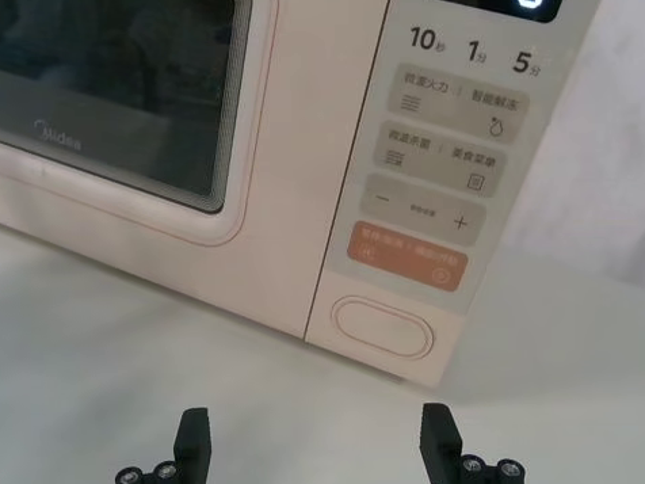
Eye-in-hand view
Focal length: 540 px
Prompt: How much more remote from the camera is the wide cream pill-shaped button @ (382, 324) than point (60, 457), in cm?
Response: 6.9cm

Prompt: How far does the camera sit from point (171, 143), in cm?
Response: 29.8cm

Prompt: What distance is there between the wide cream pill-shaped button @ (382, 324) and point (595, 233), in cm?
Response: 39.5cm

